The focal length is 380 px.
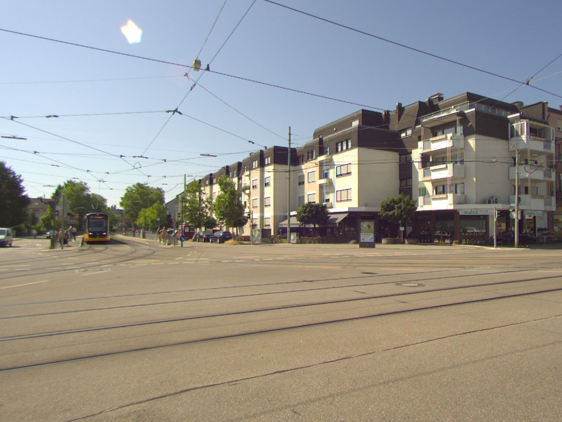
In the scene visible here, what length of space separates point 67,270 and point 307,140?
38.8 meters

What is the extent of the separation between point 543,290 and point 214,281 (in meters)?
8.25

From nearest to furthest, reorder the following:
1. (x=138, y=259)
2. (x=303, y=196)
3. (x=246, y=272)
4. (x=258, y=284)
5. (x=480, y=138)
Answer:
(x=258, y=284) → (x=246, y=272) → (x=138, y=259) → (x=480, y=138) → (x=303, y=196)

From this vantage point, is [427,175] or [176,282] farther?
[427,175]

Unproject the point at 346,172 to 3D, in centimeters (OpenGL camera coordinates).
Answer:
(746, 424, -4242)

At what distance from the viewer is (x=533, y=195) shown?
36167 millimetres

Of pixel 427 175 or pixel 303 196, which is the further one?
pixel 303 196

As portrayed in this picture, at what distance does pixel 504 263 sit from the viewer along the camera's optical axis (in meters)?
15.1

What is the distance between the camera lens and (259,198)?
5462cm

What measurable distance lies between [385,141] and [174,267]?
113 feet

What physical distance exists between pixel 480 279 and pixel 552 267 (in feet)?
16.4

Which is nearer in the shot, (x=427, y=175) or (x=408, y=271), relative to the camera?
(x=408, y=271)

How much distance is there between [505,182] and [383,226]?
13067mm

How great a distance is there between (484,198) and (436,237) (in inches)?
235

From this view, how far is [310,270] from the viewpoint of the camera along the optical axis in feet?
42.5

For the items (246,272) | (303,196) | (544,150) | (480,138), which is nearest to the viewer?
(246,272)

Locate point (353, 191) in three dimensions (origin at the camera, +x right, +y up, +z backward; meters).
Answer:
(8.00, 2.06, -41.32)

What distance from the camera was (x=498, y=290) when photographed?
8.67 metres

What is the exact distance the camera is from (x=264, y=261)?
16205 mm

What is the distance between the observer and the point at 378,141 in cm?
4252

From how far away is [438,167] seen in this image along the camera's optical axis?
36.1 meters

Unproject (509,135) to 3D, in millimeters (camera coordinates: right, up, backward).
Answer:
(22896, 7193, -36761)

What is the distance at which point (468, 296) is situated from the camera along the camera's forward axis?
320 inches
